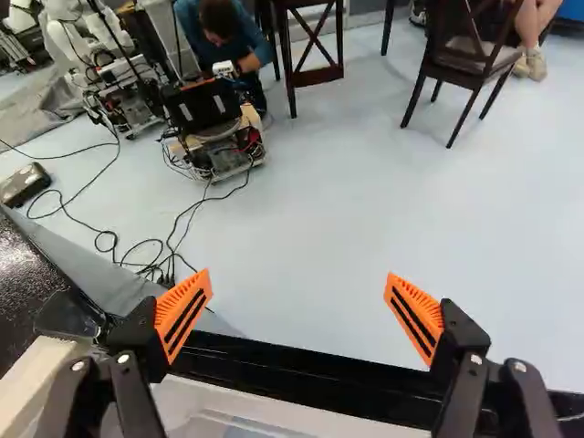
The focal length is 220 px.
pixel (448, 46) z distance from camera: 1.10 metres.
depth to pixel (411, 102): 1.42 metres.
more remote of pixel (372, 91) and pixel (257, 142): Pixel (372, 91).
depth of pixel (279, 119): 1.80 metres.
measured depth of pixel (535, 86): 1.69 metres.
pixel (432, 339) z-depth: 0.12 metres.
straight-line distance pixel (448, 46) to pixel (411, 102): 0.34 metres.
